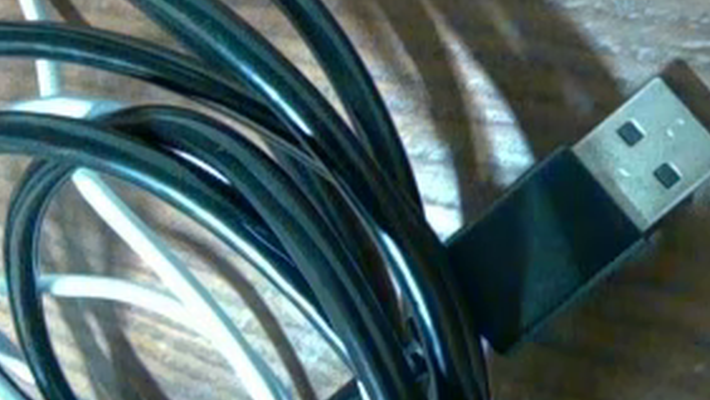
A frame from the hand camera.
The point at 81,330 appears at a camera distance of 15 centimetres.
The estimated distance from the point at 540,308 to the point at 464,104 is 3 centimetres.
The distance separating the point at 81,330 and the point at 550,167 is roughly 9 centimetres.
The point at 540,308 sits 10 centimetres from the camera.
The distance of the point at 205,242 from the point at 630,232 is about 7 centimetres.
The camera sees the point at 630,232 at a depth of 9 centimetres.
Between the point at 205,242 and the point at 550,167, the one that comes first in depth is the point at 550,167.
